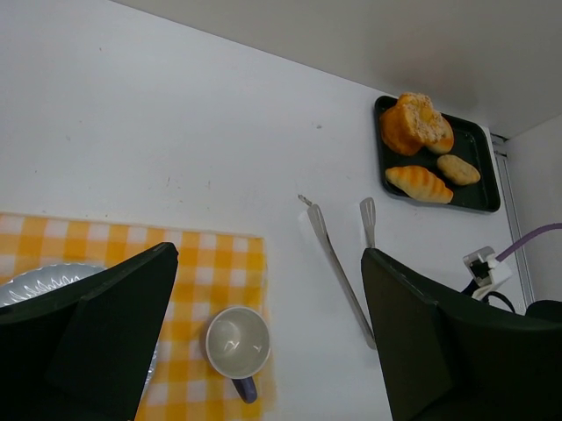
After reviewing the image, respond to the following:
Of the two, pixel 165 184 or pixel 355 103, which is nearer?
pixel 165 184

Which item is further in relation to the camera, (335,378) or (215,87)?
(215,87)

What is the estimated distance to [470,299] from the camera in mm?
87

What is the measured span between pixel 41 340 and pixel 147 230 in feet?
1.471

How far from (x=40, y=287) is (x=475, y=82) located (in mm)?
893

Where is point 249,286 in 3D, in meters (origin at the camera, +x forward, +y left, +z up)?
(0.525, 0.047, -0.110)

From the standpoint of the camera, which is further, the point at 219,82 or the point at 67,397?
the point at 219,82

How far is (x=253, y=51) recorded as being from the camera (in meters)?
0.687

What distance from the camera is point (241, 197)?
1.906 ft

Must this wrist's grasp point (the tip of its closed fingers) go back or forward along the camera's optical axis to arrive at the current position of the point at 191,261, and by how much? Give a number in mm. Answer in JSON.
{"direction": "forward", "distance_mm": 354}

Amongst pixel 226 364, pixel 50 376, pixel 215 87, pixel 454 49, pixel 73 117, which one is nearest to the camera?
pixel 50 376

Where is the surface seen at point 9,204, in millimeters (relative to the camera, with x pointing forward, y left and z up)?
(447, 356, 12)

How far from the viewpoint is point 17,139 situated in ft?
1.556

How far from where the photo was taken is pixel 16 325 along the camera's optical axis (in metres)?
0.061

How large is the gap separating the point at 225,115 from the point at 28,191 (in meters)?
0.323

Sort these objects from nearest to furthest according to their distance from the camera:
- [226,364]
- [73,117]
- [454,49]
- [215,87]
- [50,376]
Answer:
[50,376]
[226,364]
[73,117]
[215,87]
[454,49]

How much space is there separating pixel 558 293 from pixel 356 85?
67.0 cm

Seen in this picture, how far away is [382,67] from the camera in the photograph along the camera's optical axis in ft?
2.409

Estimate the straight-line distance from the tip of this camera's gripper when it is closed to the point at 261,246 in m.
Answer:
0.401

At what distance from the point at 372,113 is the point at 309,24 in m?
0.238

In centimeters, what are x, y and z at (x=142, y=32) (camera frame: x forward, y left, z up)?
(60.3, 24.4, 32.1)

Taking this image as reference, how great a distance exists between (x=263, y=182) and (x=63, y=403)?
53.9 centimetres

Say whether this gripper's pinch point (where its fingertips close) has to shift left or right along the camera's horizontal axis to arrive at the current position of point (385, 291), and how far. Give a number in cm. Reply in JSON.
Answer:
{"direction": "right", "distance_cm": 4.2}

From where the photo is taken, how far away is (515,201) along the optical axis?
3.046 ft

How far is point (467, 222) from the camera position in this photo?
0.781m

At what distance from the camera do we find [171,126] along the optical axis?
0.571m

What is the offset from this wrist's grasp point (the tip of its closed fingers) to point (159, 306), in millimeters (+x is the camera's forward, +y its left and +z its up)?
(-18, 41, -19)
